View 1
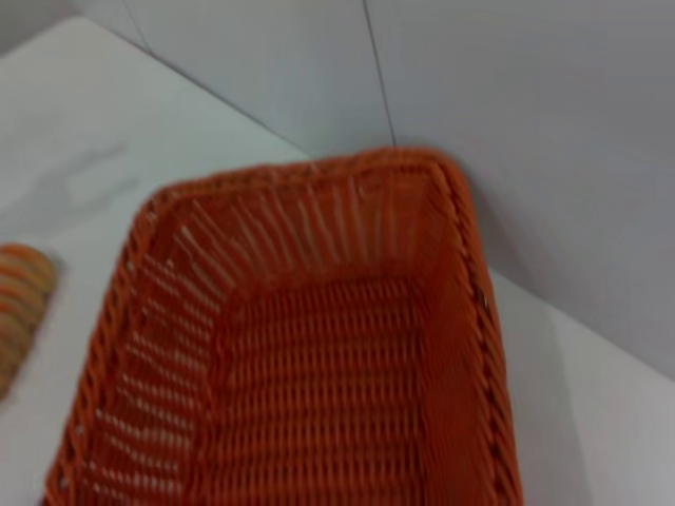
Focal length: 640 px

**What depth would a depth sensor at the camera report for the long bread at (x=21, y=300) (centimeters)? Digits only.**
49.4

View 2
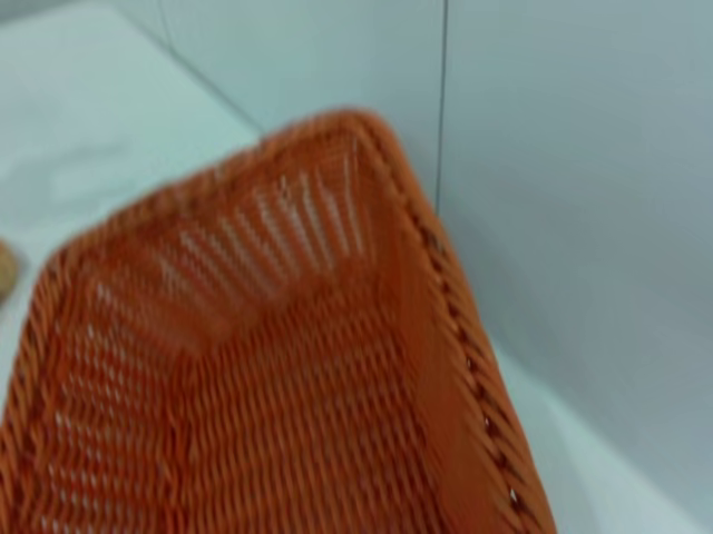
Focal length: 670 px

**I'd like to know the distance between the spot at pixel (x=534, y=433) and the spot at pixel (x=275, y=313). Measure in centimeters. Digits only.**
18.6

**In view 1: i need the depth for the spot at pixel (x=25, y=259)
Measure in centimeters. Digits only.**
51.2

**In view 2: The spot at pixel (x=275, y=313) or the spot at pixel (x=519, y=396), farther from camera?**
spot at pixel (x=275, y=313)

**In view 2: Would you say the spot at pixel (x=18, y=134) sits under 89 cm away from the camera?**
Yes.

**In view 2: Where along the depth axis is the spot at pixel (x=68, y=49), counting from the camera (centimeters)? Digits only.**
76.9

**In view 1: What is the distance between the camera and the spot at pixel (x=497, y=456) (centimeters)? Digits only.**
27.0

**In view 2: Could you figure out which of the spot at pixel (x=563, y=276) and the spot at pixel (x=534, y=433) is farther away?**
spot at pixel (x=534, y=433)

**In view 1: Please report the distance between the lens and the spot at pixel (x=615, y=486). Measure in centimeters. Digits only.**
33.5

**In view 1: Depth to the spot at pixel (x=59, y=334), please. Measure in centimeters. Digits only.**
49.8

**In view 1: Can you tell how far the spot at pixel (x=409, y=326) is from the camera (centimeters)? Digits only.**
41.2

